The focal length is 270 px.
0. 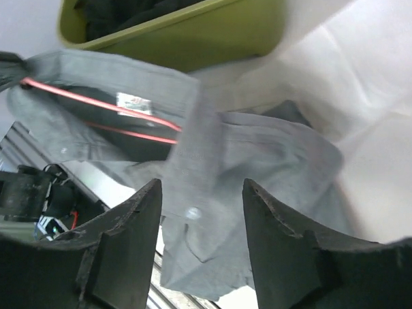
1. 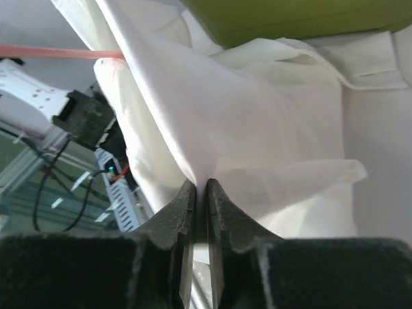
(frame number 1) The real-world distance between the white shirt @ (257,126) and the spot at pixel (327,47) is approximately 25 cm.
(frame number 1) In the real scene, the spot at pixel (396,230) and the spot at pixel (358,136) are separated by 12 cm, point to point.
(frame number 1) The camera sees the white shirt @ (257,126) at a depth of 24 cm.
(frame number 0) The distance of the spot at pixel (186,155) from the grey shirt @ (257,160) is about 7 cm.
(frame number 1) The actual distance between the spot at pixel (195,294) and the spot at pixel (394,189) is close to 27 cm.
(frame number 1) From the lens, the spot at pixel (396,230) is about 27 cm away.
